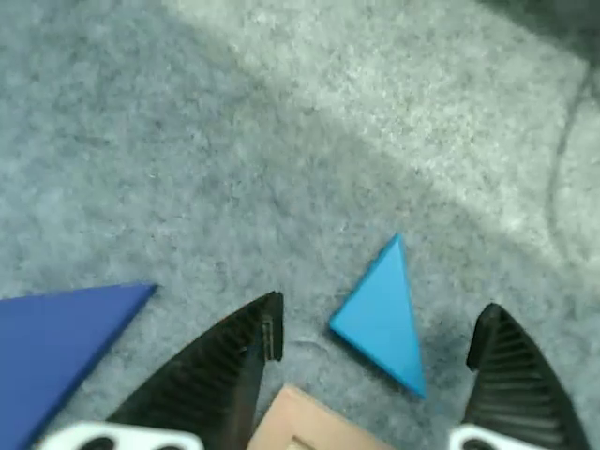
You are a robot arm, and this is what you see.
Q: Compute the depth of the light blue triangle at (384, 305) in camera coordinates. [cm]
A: 12.2 centimeters.
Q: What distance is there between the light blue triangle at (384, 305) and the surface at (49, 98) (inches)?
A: 5.1 inches.
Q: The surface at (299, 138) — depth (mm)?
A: 141 millimeters.
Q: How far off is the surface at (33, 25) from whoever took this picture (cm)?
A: 14.7 centimeters.
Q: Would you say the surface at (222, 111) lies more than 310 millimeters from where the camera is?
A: No.
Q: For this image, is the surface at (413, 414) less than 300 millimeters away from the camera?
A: Yes.
